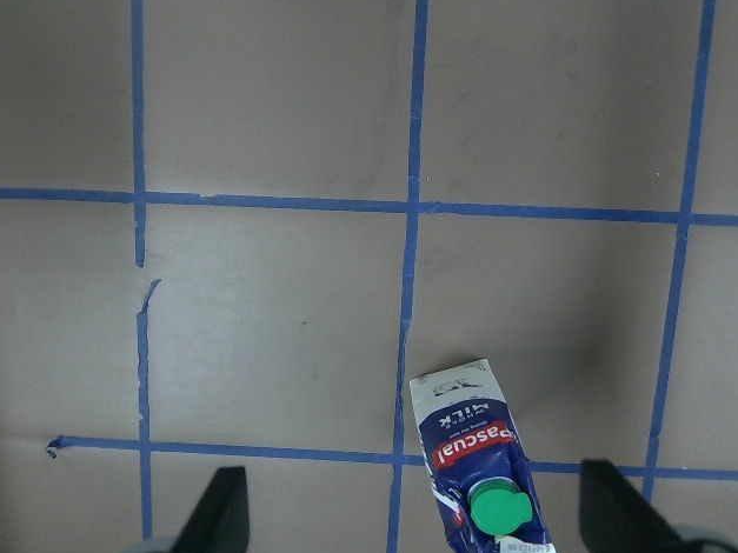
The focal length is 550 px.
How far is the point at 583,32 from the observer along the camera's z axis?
45.3 cm

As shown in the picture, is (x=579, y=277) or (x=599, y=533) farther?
(x=579, y=277)

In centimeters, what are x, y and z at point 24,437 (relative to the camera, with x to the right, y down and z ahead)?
(-33.5, 15.6, 52.9)

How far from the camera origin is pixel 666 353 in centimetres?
49.4

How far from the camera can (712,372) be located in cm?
49.5

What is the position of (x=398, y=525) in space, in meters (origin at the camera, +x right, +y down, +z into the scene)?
(0.029, 0.241, 0.530)

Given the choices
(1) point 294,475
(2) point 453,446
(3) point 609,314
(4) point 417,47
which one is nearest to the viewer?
(2) point 453,446

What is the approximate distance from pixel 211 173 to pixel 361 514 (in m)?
0.351

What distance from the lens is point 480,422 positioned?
1.161ft

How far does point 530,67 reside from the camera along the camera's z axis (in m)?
0.459

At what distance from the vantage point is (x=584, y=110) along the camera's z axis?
463 mm

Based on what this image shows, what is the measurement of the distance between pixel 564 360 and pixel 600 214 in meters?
0.134

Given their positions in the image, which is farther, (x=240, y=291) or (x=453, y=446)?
(x=240, y=291)

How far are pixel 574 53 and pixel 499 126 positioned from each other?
84 mm

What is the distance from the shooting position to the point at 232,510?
12.9 cm

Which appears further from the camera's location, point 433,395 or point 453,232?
point 453,232

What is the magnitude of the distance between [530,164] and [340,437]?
0.992 ft

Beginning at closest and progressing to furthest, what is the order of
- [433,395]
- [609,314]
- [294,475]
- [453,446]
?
1. [453,446]
2. [433,395]
3. [609,314]
4. [294,475]

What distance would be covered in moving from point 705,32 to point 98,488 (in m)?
0.687

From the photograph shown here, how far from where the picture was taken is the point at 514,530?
322 mm

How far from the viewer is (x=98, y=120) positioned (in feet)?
1.568

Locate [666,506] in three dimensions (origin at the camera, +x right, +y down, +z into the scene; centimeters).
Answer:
(28.3, 21.9, 51.7)

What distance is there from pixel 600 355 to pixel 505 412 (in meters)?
0.175
